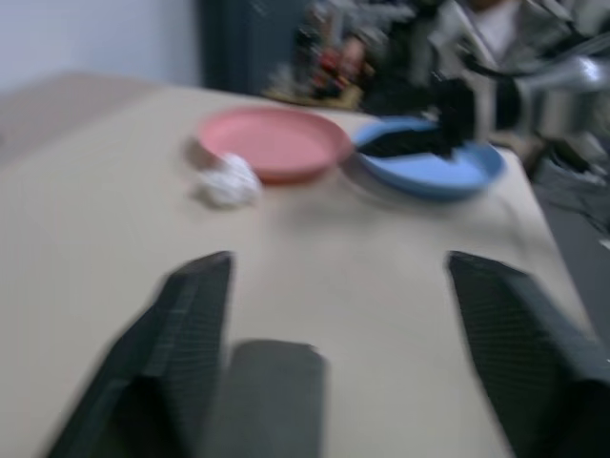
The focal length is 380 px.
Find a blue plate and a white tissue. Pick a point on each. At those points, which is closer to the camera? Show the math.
Blue plate: at (467, 166), depth ≈ 49.8 cm
White tissue: at (232, 185), depth ≈ 38.2 cm
Comparison: 38.2 < 49.8
Closer to the camera: white tissue
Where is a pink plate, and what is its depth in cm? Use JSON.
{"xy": [289, 145], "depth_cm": 50.7}
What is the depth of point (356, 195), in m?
0.42
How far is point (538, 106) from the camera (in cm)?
31.2
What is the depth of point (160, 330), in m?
0.07
